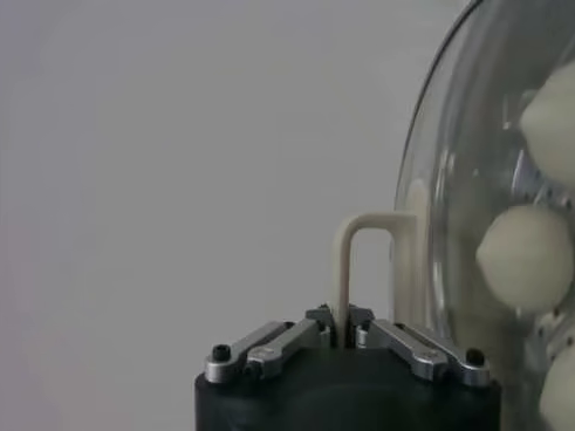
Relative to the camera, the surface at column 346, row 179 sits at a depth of 521 mm.
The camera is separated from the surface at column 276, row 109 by 526 mm.
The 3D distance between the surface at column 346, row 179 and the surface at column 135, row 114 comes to 302 mm.
